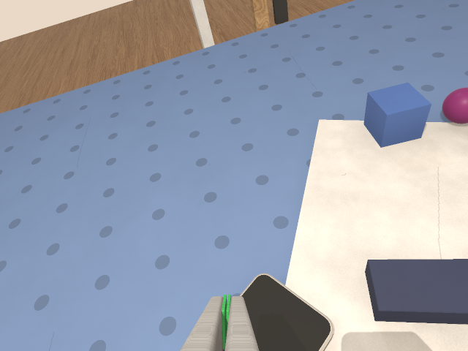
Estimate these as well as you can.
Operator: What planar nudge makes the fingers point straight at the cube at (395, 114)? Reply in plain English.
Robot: Move 15.1 cm to the right and 10.6 cm up.
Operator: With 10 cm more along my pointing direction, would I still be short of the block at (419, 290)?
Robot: No
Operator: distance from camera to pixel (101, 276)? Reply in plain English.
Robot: 28.5 cm or so.
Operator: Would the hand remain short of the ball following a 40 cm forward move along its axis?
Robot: No
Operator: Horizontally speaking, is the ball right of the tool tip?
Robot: Yes
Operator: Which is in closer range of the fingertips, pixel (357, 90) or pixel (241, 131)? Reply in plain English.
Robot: I'd say pixel (241, 131).
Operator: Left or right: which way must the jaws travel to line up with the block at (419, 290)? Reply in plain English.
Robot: Easy: right.
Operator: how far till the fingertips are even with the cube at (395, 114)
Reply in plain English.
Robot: That'd be 16.7 cm.
